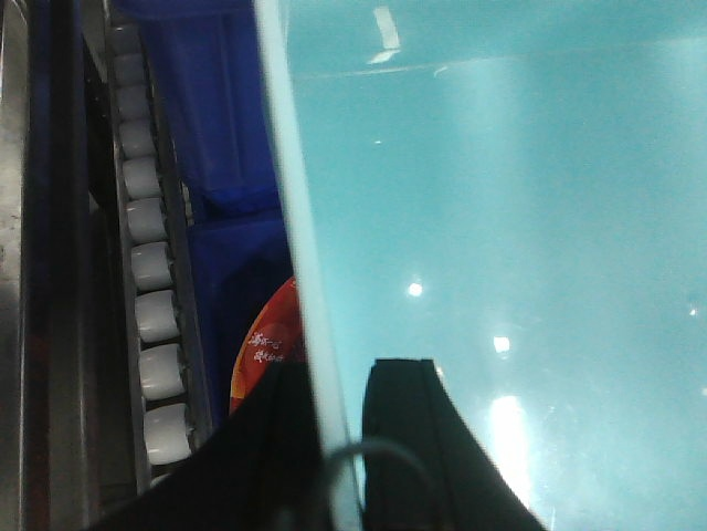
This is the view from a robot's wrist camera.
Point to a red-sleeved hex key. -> no red-sleeved hex key in this image
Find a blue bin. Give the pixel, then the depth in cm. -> (496, 221), 20.8 centimetres
